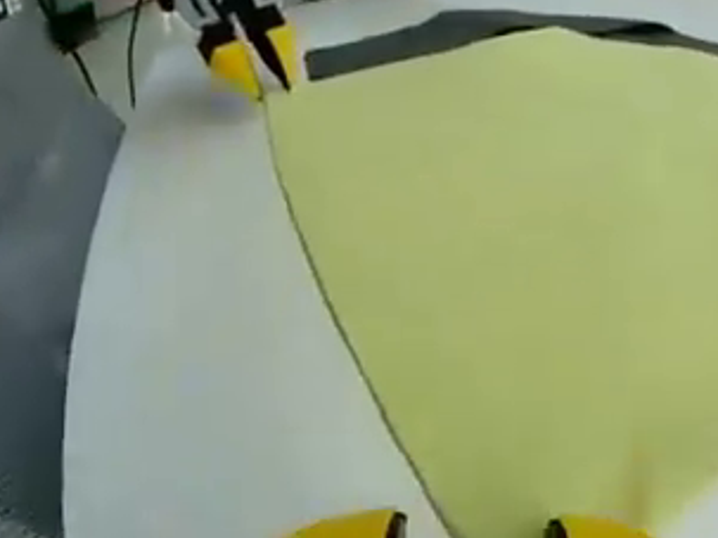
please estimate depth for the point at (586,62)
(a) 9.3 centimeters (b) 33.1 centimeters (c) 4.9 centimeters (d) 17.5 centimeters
(b) 33.1 centimeters
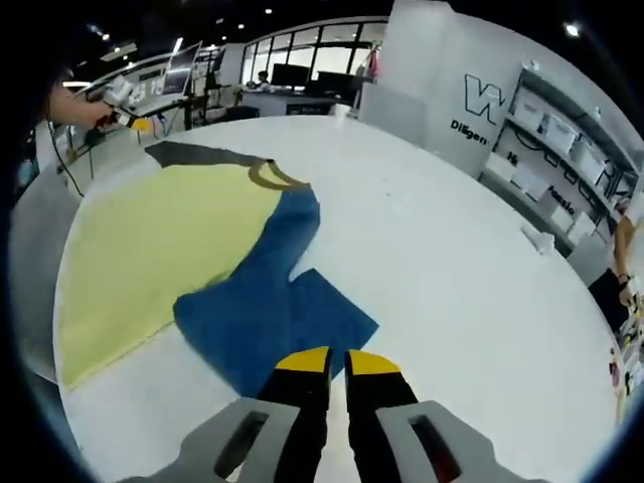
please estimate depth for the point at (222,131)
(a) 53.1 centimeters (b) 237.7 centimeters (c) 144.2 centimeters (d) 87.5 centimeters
(a) 53.1 centimeters
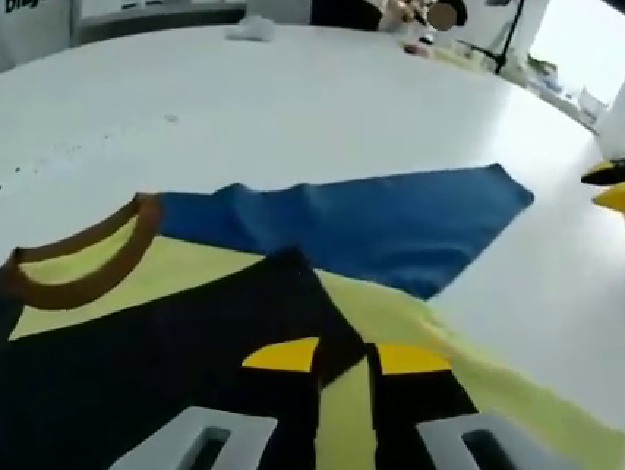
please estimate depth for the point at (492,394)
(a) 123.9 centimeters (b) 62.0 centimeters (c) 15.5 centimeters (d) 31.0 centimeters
(c) 15.5 centimeters
